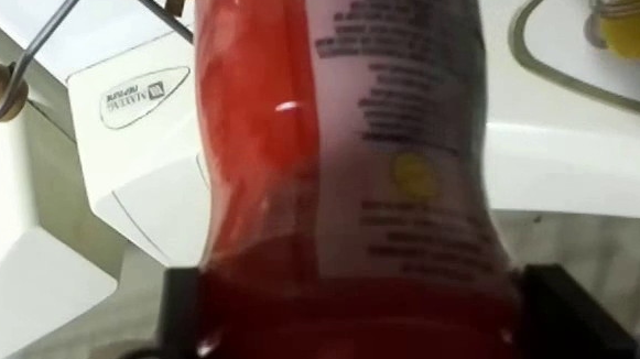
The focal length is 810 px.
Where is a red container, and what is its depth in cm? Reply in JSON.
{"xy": [357, 291], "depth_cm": 13.7}
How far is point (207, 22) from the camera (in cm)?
18.2
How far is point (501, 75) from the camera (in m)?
0.388
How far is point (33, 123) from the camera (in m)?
0.523
